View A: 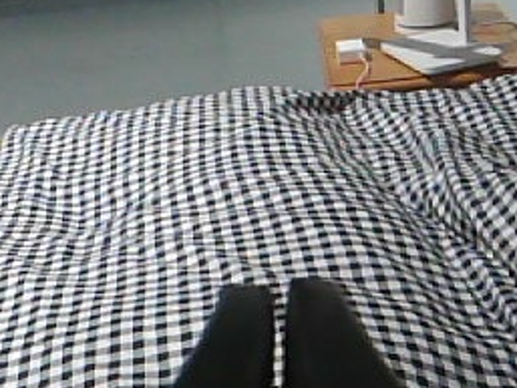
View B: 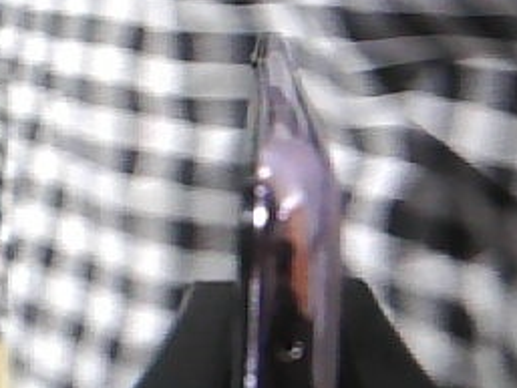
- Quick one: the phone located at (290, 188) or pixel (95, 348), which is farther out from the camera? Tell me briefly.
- I think pixel (95, 348).
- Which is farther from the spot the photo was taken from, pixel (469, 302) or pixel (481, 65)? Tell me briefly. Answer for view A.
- Pixel (481, 65) is the farther one.
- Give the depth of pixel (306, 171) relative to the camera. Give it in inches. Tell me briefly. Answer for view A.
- Estimated at 46.4 inches.
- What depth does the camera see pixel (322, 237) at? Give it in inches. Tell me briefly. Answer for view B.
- Pixel (322, 237) sits about 4.2 inches away.
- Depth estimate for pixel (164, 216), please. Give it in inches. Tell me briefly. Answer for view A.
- Around 44.4 inches.
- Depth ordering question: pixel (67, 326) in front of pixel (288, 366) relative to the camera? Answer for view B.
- no
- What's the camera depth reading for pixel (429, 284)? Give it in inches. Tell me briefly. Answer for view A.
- I'd estimate 38.3 inches.
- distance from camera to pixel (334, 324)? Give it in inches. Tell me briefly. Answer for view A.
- 4.1 inches.
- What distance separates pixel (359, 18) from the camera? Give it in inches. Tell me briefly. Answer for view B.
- The depth is 9.7 inches.
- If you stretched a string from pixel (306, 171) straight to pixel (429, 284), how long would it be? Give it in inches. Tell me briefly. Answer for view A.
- The distance is about 10.2 inches.
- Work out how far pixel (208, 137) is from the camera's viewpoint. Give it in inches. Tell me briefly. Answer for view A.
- Roughly 51.8 inches from the viewpoint.
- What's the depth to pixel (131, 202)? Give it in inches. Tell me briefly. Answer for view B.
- Somewhere near 12.8 inches.
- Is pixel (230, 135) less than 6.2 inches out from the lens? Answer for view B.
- no
